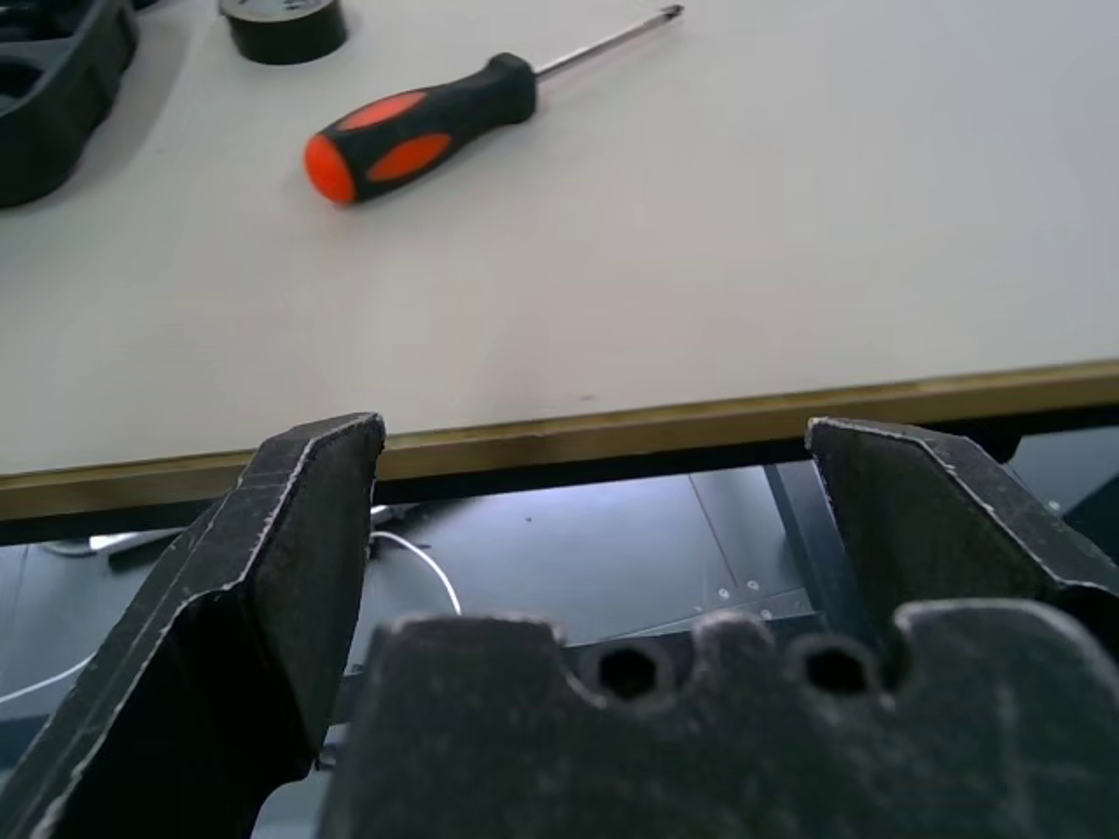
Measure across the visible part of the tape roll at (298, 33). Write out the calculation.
True size: about 4.7 cm
Edges: (231, 33), (347, 33)
Apparent size = 347 - 231 = 116 px
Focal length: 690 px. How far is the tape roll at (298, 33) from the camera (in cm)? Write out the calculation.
Distance from the camera = focal length * true size / apparent size = 690 * 4.7 / 116 = 28.0 cm
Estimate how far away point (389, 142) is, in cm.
23.0
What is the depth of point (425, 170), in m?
0.245
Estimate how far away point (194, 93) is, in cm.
27.9
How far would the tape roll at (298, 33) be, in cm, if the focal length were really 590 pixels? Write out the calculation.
Distance from the camera = focal length * true size / apparent size = 590 * 4.7 / 116 = 23.9 cm
